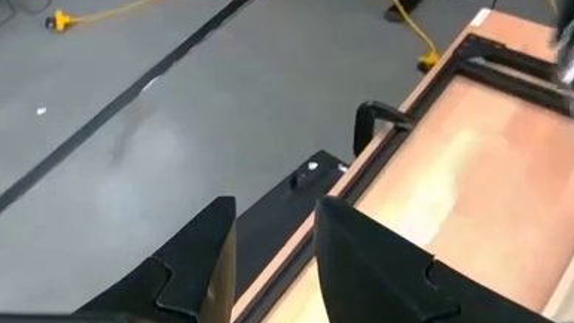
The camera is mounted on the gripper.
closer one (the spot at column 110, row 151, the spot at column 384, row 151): The spot at column 384, row 151
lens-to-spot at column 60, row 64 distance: 2.21 m
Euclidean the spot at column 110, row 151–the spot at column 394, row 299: 1.94 m
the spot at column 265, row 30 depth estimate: 2.27 m
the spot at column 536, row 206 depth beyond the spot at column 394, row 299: 0.59 m
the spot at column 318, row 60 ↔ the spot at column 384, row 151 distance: 1.48 m
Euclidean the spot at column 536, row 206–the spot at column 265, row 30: 1.80 m
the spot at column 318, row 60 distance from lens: 2.12 m
